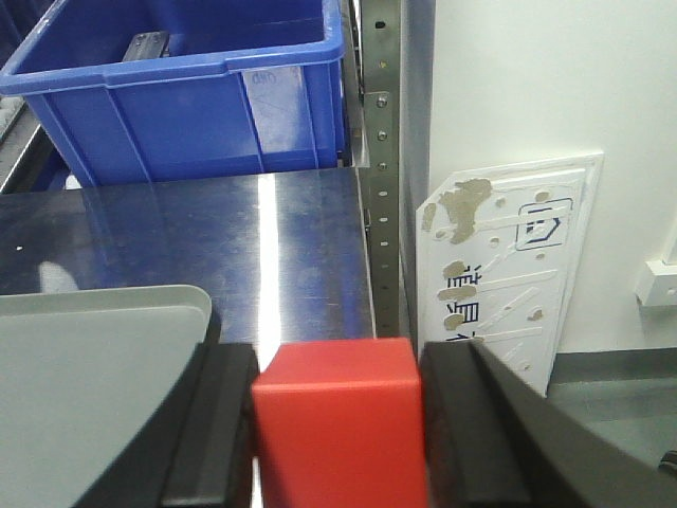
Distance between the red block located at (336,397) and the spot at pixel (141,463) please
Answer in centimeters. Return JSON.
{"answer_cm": 3.5}

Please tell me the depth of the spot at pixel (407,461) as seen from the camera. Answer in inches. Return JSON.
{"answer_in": 4.0}

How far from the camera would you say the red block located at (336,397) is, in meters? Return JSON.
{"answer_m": 0.098}

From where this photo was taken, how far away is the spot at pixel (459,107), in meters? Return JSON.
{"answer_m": 0.784}

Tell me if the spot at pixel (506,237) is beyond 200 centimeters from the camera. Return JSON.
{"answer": false}

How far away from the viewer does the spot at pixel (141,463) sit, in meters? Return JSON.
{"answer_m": 0.078}

